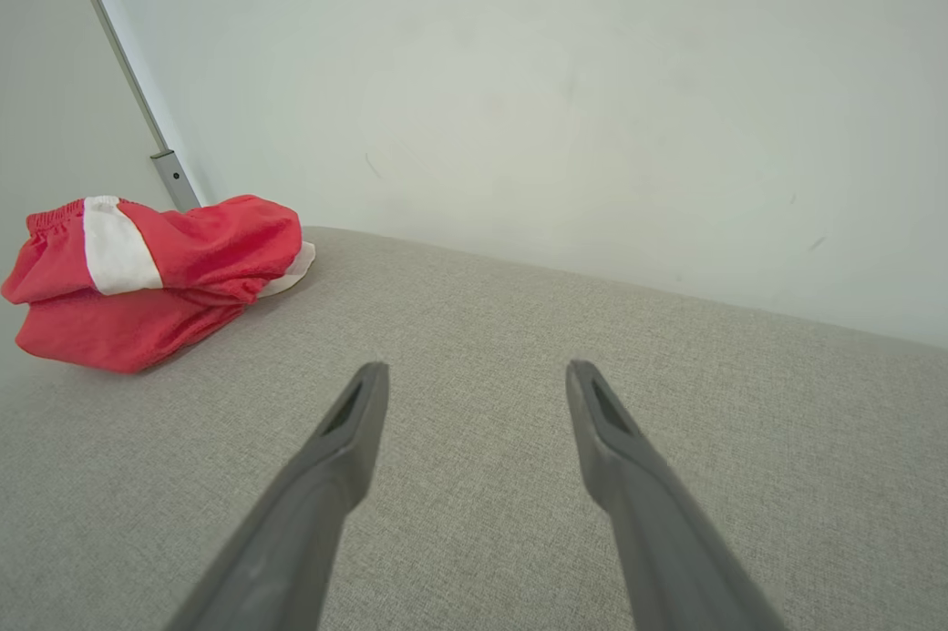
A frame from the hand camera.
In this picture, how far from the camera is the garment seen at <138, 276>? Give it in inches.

About 11.8 in.

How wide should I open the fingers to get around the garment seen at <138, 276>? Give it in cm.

About 11.2 cm.

